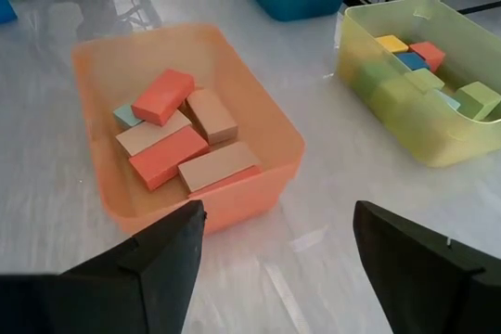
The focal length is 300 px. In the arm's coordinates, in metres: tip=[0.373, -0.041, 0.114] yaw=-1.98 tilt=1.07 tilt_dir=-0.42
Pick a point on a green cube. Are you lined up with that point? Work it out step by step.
Green cube: at (478, 98)
Going straight down, the gripper lands at: (260, 309)
Offset right in the image ≈ 0.217 m
Offset up in the image ≈ 0.185 m
Image right, in the arm's axes = (cos(yaw), sin(yaw)) = (cos(-1.98), sin(-1.98)) = (-0.398, -0.917)
Image up, in the arm's axes = (-sin(yaw), cos(yaw)) = (0.917, -0.398)
Move = offset right · image right + offset up · image up = 0.217 · (-0.398, -0.917) + 0.185 · (0.917, -0.398) = (0.083, -0.273) m
Target = tip + move = (0.373, -0.041) + (0.083, -0.273) = (0.456, -0.314) m
Distance to move = √(0.083² + (-0.273)²) = 0.285 m
Lined up (within 0.02 m)? 0.285 ≥ 0.02, so no
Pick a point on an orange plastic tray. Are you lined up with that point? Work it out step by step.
Orange plastic tray: at (120, 63)
Going straight down, the gripper lands at: (260, 309)
Offset right in the image ≈ -0.124 m
Offset up in the image ≈ 0.189 m
Image right, in the arm's axes = (cos(yaw), sin(yaw)) = (cos(-1.98), sin(-1.98)) = (-0.398, -0.917)
Image up, in the arm's axes = (-sin(yaw), cos(yaw)) = (0.917, -0.398)
Move = offset right · image right + offset up · image up = -0.124 · (-0.398, -0.917) + 0.189 · (0.917, -0.398) = (0.223, 0.038) m
Target = tip + move = (0.373, -0.041) + (0.223, 0.038) = (0.596, -0.003) m
Distance to move = √(0.223² + 0.038²) = 0.226 m
Lined up (within 0.02 m)? 0.226 ≥ 0.02, so no
